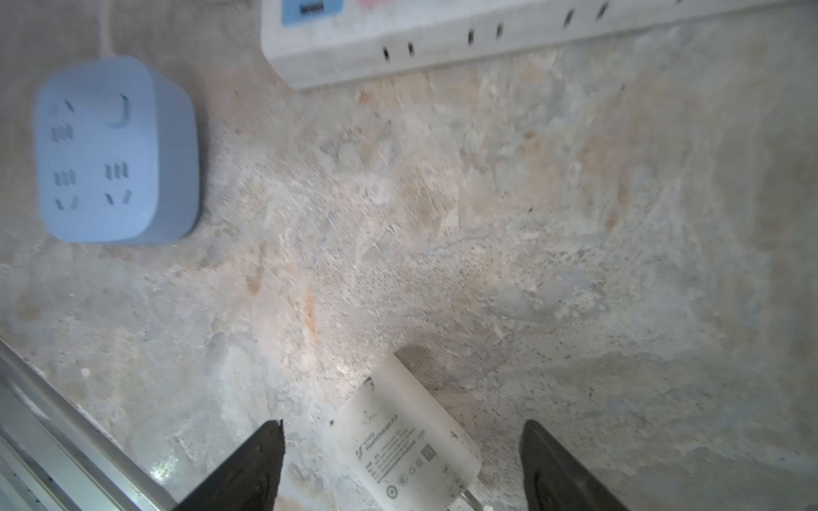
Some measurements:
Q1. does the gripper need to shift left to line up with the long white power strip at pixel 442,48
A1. Nope

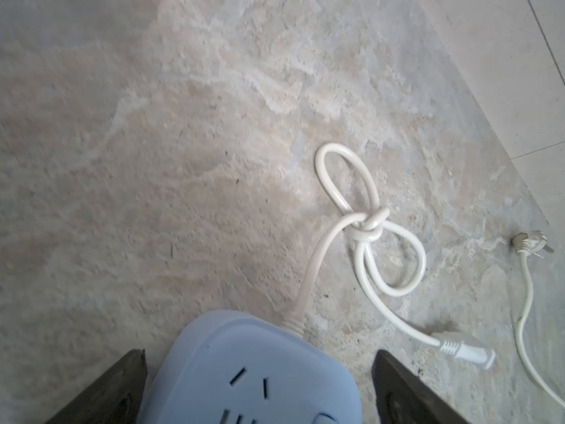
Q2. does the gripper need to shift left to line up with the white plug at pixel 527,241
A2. Nope

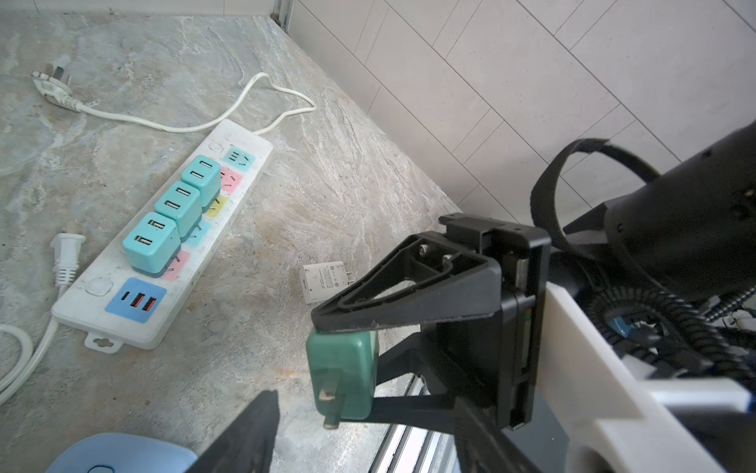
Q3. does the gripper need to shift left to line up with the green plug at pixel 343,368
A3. Yep

